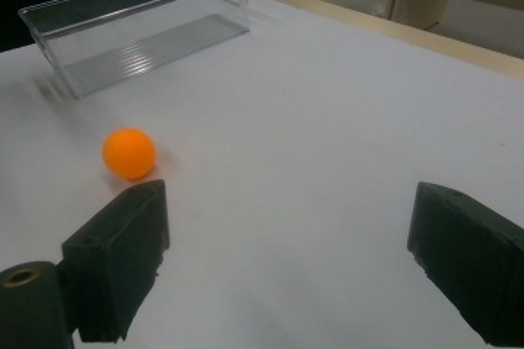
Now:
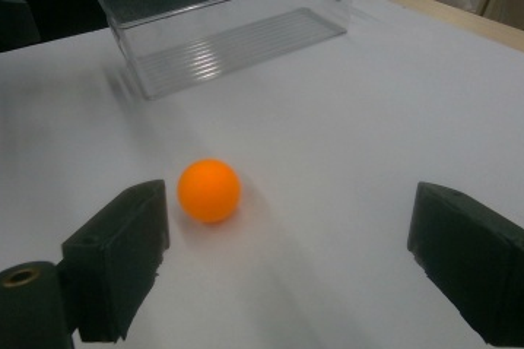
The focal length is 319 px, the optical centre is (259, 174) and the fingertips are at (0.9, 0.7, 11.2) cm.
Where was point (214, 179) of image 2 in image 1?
[132, 143]
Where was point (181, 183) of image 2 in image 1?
[105, 148]
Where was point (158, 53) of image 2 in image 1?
[82, 60]
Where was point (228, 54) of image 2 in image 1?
[146, 56]
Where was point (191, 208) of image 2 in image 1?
[115, 167]
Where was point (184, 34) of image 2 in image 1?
[103, 40]
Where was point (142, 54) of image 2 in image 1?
[66, 60]
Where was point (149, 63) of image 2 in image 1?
[75, 69]
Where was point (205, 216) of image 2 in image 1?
[126, 173]
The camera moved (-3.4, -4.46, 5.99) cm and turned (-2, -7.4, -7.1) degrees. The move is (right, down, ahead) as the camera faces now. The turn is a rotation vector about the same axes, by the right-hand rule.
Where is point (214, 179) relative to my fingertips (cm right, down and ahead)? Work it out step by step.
In image 1: (132, 143)
Lens distortion: small
Without the rotation = (132, 143) rotated by (2, 7.4, 7.1) degrees = (182, 121)
Shift in y = 121 - 179 = -58 px
Pixels from centre = 121 - 174 = -53 px
Depth = (focal length * move down - pixels from centre * move ahead) / shift = (319 * (-4.46) - (-53) * 5.99) / (-58) = (-1422.74 - (-317.47)) / (-58) = -1105.27 / (-58) = 19.1 cm
Right of the camera = (x - centre x) * depth / focal length = (214 - 259) * 19.1 / 319 = -2.7 cm
Down from the camera = (y - centre y) * depth / focal length = (179 - 174) * 19.1 / 319 = 0.3 cm
From the fingertips = (right, down, depth) - fingertips = (-2.7, 0.3, 19.1) - (0.9, 0.7, 11.2) = (-3.6, -0.4, 7.9) cm
If I closed now, would that point be between the fingertips? no
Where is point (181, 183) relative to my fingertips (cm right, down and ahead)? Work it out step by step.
In image 1: (105, 148)
Lens distortion: small
Without the rotation = (105, 148) rotated by (2, 7.4, 7.1) degrees = (157, 123)
Shift in y = 123 - 183 = -60 px
Pixels from centre = 123 - 174 = -51 px
Depth = (focal length * move down - pixels from centre * move ahead) / shift = (319 * (-4.46) - (-51) * 5.99) / (-60) = (-1422.74 - (-305.49)) / (-60) = -1117.25 / (-60) = 18.6 cm
Right of the camera = (x - centre x) * depth / focal length = (181 - 259) * 18.6 / 319 = -4.5 cm
Down from the camera = (y - centre y) * depth / focal length = (183 - 174) * 18.6 / 319 = 0.5 cm
From the fingertips = (right, down, depth) - fingertips = (-4.5, 0.5, 18.6) - (0.9, 0.7, 11.2) = (-5.4, -0.2, 7.4) cm
If I closed now, would that point be between the fingertips? no
